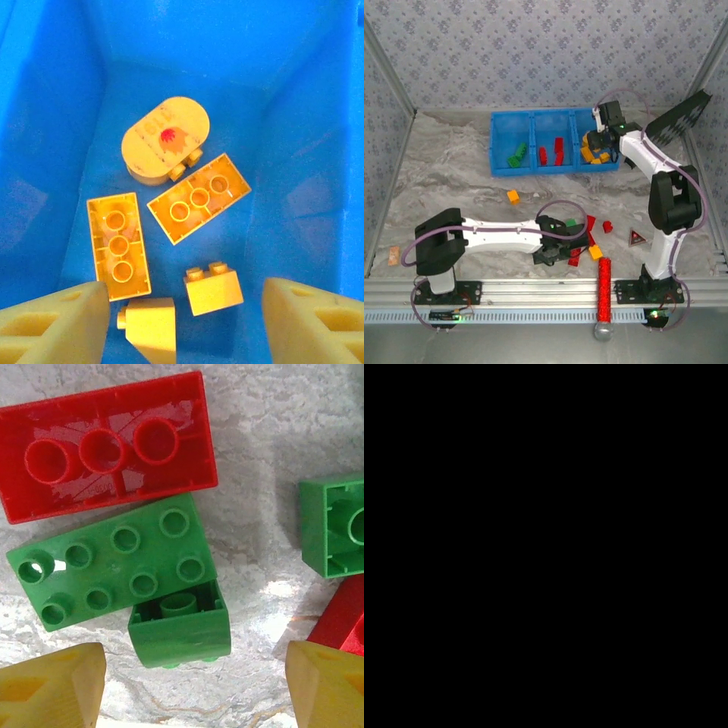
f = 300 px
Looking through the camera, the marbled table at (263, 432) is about eleven centimetres away.
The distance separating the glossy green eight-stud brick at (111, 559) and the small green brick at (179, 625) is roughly three centimetres.
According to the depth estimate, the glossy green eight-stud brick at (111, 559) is ten centimetres from the camera.
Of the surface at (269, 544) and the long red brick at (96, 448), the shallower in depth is the long red brick at (96, 448).
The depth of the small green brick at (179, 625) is nine centimetres.
